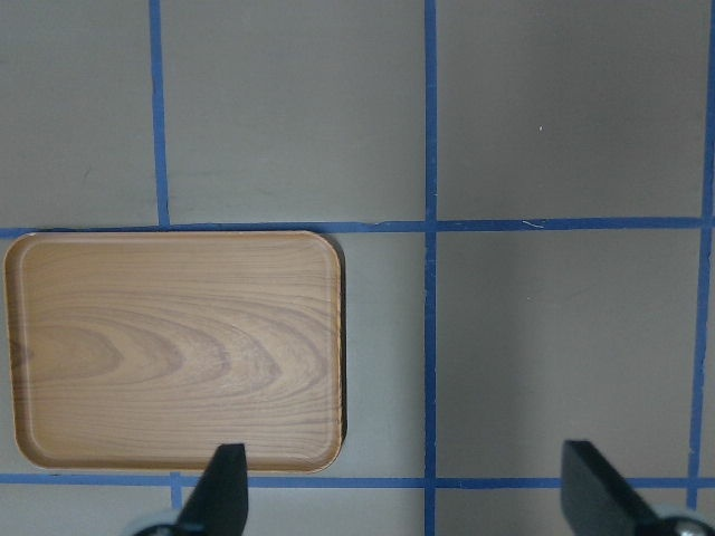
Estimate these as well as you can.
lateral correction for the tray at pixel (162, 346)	left 20 cm
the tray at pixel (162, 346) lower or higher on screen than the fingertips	higher
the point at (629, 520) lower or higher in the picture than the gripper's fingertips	lower
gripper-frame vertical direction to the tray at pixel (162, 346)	down
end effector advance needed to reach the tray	32 cm
